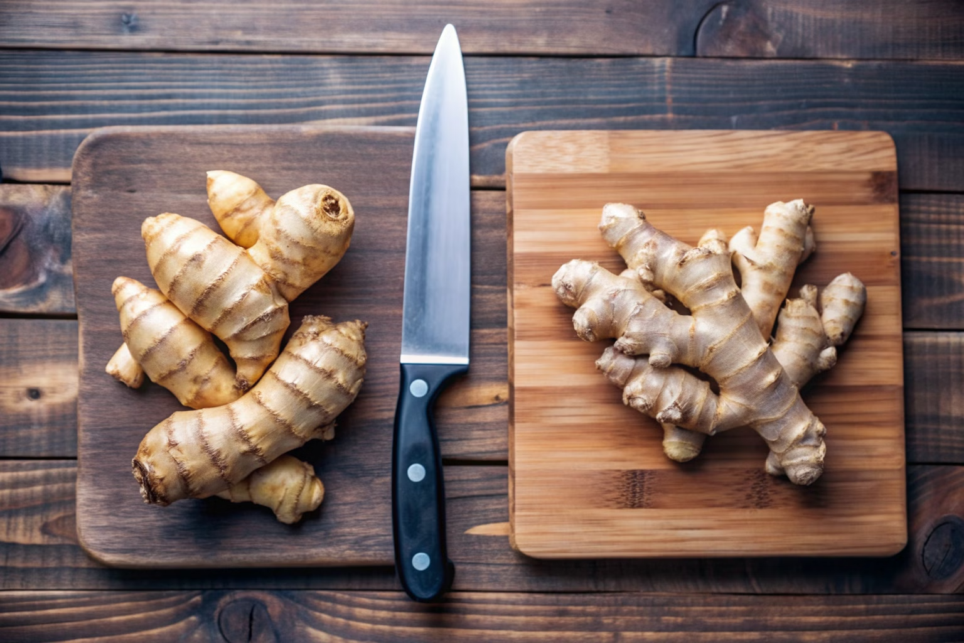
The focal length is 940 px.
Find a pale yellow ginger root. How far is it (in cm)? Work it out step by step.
Location: (699, 348)
Opposite edges: (600, 223), (820, 473)
Apparent span = √((820 - 600)² + (473 - 223)²) = 333 px
Physical span ≈ 17.5 cm
Depth = focal length × physical span / apparent span = 940 × 17.5 / 333 = 49.4 cm
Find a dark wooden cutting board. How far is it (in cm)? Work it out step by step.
Location: (347, 292)
Opposite edges: (231, 566), (243, 126)
Apparent span = √((243 - 231)² + (566 - 126)²) = 440 px
Physical span ≈ 24.5 cm
Depth = focal length × physical span / apparent span = 940 × 24.5 / 440 = 52.3 cm
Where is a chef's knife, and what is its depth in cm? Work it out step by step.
Location: (430, 322)
Opposite edges: (418, 599), (449, 25)
Apparent span = √((449 - 418)² + (599 - 25)²) = 575 px
Physical span ≈ 32.0 cm
Depth = focal length × physical span / apparent span = 940 × 32.0 / 575 = 52.3 cm
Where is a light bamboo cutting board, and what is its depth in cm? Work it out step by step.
Location: (616, 443)
Opposite edges: (694, 131), (706, 553)
Apparent span = √((706 - 694)² + (553 - 131)²) = 422 px
Physical span ≈ 23.6 cm
Depth = focal length × physical span / apparent span = 940 × 23.6 / 422 = 52.6 cm
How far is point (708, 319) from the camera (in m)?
0.49
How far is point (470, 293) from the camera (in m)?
0.53
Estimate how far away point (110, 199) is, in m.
0.53
